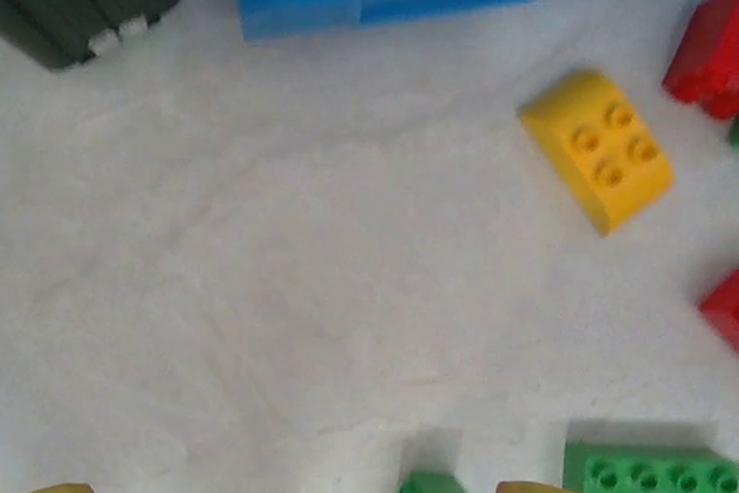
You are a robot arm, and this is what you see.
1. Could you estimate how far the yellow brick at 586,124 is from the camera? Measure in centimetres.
25.4 centimetres
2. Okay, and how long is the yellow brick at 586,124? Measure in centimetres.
6.0 centimetres
